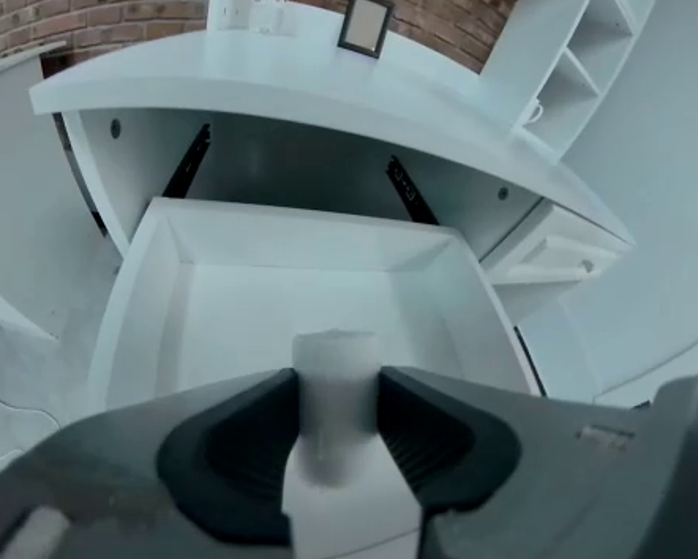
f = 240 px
Operator: How far back from the lens is the open drawer at (261,297), in inches?
Robot: approximately 9 in
Operator: The white desk at (291,75) or the spot at pixel (199,330), which one's closer?
Robot: the white desk at (291,75)
Operator: Out of the spot at pixel (251,90) and the spot at pixel (417,75), which is closer in?
Robot: the spot at pixel (251,90)
Operator: Does the spot at pixel (247,171) appear deeper in the image than the spot at pixel (417,193)? True or false?
Robot: true
Operator: Using depth, how far is the white desk at (291,75) from the spot at pixel (220,57), in inches?
Robot: approximately 2 in
